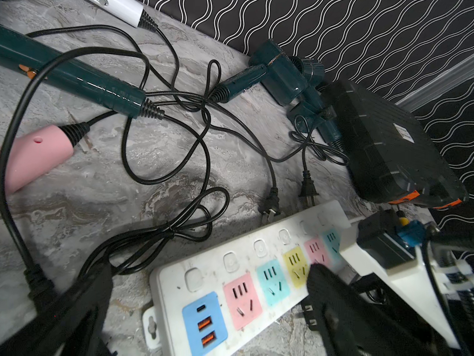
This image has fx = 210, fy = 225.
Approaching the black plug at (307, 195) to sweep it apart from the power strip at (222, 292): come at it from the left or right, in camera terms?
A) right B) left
B)
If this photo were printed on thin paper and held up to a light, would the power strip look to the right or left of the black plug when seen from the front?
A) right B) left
B)
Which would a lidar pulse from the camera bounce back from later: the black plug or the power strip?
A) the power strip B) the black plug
B)
